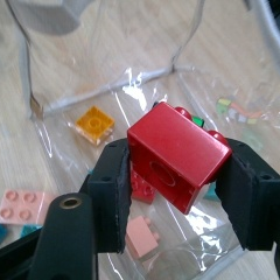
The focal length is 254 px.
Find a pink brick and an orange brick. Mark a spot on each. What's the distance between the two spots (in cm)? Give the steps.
Pink brick: at (142, 235), depth ≈ 22.6 cm
Orange brick: at (96, 124), depth ≈ 28.3 cm
Gap in the image plane ≈ 11.6 cm
Depth gap = 28.3 - 22.6 = 5.7 cm
Total distance = √(gap in the image plane² + depth gap²) = √(11.6² + 5.7²) = 12.9 cm
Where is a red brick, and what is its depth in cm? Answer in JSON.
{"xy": [176, 162], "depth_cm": 8.5}
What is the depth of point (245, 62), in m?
0.394
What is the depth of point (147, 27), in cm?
39.0
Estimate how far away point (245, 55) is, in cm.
40.2
